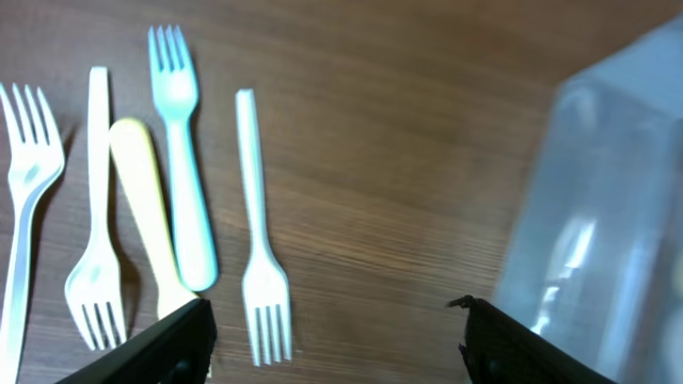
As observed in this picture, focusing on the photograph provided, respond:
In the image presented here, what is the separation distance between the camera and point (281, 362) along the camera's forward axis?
0.219 metres

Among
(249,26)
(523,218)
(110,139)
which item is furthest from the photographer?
(523,218)

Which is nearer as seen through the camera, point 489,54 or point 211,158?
point 211,158

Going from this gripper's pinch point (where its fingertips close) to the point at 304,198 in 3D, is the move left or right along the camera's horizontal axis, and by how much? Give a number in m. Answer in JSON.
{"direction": "left", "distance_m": 0.024}

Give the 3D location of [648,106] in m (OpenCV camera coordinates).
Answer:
(0.243, -0.069, 0.272)

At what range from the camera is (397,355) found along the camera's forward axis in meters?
0.233

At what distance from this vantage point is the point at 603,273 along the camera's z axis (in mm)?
266

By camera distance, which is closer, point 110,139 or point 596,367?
point 110,139

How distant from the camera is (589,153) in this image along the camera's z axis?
270mm

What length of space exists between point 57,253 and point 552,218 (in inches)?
13.02

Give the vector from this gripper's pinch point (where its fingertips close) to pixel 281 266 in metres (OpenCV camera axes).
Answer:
(-0.038, 0.013, 0.127)

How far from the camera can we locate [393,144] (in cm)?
24.1

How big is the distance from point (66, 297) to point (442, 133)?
25.5cm

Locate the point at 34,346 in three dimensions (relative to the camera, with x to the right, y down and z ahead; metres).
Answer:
(-0.174, 0.087, 0.194)

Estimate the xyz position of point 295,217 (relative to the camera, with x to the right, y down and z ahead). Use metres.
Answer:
(-0.031, 0.016, 0.226)

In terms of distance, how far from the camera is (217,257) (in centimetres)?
21.5

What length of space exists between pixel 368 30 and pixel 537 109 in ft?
0.466

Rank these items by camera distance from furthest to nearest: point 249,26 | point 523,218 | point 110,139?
1. point 523,218
2. point 249,26
3. point 110,139

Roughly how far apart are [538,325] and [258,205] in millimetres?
220

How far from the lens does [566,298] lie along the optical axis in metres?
0.259

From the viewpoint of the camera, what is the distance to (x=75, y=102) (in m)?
0.205

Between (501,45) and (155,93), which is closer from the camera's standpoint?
(155,93)

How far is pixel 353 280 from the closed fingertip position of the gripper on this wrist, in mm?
138

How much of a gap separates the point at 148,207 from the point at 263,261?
75 millimetres

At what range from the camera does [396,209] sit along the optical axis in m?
0.239

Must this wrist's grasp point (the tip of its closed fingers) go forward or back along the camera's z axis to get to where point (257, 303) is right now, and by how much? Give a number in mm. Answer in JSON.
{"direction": "forward", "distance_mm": 120}

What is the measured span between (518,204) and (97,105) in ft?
0.945
